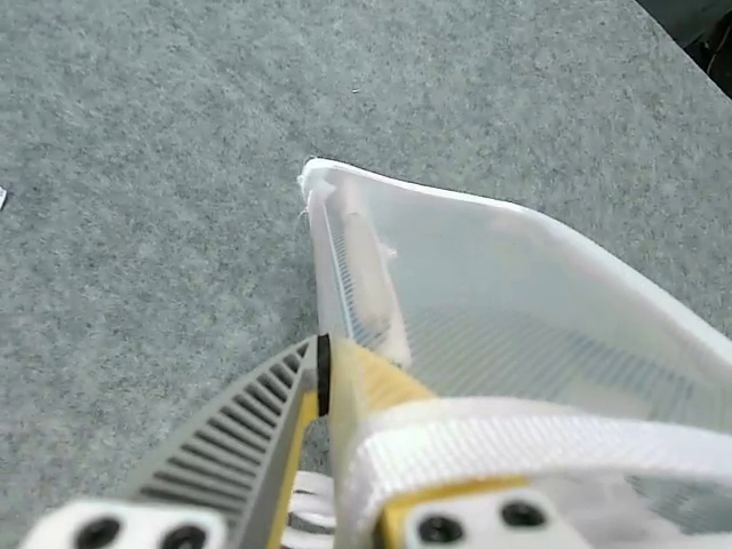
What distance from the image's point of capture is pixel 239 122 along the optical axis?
31.1 centimetres

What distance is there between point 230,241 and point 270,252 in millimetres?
23

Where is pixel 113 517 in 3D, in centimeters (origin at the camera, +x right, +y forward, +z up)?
(-3.2, 6.9, -3.3)

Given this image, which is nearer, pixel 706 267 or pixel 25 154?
pixel 25 154

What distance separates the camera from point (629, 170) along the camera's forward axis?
382 millimetres

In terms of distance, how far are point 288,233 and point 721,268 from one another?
0.320 m

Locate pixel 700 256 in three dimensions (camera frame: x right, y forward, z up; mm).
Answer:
(254, 383, 8)

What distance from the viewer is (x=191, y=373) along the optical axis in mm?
275

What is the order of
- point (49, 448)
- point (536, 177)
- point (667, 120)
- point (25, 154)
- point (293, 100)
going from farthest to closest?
point (667, 120), point (536, 177), point (293, 100), point (25, 154), point (49, 448)

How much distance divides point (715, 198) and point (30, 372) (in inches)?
18.44

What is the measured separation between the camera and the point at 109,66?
29.7cm

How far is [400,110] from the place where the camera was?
1.125ft

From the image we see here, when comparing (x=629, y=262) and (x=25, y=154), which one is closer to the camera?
(x=25, y=154)

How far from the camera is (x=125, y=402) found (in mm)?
263

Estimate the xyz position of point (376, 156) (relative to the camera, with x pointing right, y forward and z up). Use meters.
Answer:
(0.015, 0.331, 0.071)

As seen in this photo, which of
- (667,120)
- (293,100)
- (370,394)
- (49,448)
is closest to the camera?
(370,394)

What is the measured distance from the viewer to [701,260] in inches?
15.05

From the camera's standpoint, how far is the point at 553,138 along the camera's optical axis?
0.370 m

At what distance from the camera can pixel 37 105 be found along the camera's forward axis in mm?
282

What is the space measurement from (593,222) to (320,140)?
0.197 m

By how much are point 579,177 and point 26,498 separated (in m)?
0.376

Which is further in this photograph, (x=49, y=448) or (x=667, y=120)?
(x=667, y=120)

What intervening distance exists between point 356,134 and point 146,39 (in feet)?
0.441
